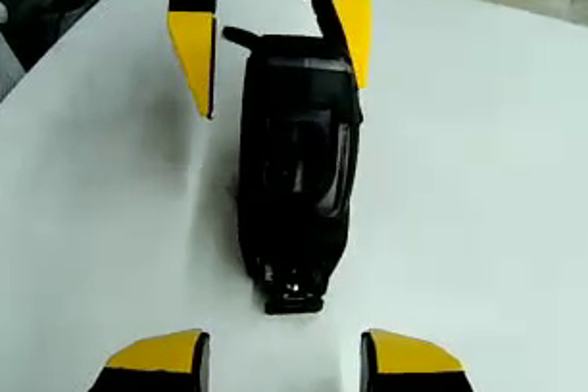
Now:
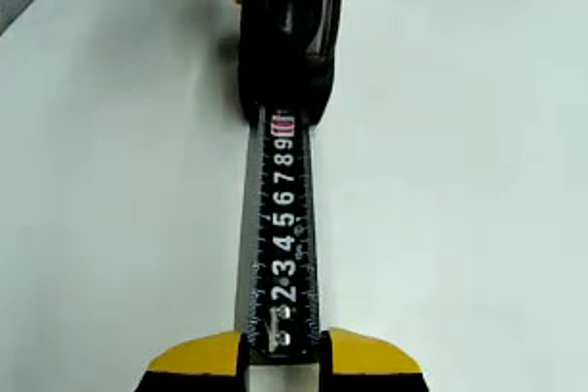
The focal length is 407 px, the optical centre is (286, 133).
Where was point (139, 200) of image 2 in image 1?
hidden
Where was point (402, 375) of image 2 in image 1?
on the gripper
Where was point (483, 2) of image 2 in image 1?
[487, 81]
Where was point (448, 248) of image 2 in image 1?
out of view
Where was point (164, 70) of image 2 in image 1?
[153, 184]
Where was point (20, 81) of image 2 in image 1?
out of view
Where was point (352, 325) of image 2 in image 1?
out of view
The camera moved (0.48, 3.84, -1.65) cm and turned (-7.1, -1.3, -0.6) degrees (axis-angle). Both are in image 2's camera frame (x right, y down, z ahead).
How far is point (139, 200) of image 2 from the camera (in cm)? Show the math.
Match in image 1: hidden, so can't triangulate
Depth ≈ 16.6 cm
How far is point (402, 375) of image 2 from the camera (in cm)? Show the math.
Match in image 1: it moves with the camera, so can't triangulate
Depth ≈ 7.6 cm
